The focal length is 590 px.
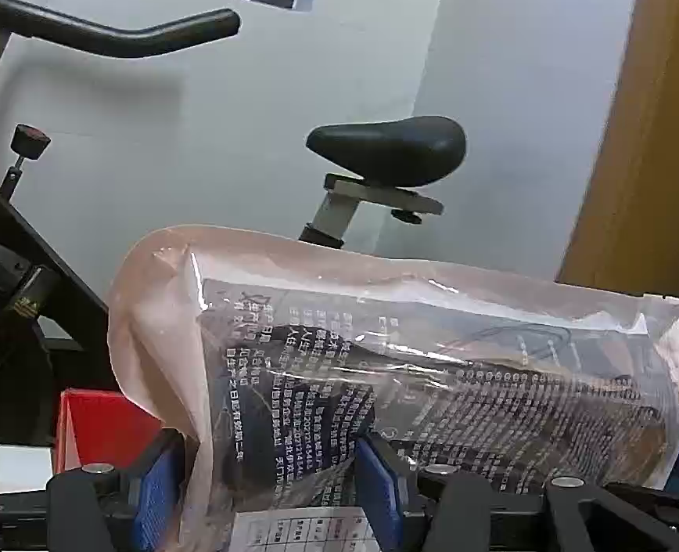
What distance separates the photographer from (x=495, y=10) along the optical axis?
944 millimetres

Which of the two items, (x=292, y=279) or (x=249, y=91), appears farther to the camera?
(x=249, y=91)

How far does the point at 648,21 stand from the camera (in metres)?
0.619

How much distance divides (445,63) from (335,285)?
41.29 inches

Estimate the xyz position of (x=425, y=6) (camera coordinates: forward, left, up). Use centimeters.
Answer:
(111.2, -18.8, 55.4)

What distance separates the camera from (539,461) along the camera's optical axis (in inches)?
7.09

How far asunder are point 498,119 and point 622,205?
32.1 centimetres

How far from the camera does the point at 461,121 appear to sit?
103.1cm

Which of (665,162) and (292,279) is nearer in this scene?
(292,279)

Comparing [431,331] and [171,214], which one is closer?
[431,331]

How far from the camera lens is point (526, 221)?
0.848 m

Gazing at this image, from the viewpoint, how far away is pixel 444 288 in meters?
0.164

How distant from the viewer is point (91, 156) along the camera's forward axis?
0.994 metres

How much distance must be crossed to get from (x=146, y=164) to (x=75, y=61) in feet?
0.787

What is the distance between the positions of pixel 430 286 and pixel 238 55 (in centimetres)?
98.2

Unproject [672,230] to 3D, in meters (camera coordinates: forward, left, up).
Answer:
(0.716, -0.464, 0.067)

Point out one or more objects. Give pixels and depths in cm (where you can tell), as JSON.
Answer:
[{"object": "red box", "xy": [106, 428], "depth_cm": 39.0}, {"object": "clear plastic pouch", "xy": [435, 373]}]

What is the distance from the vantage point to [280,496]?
0.444 ft
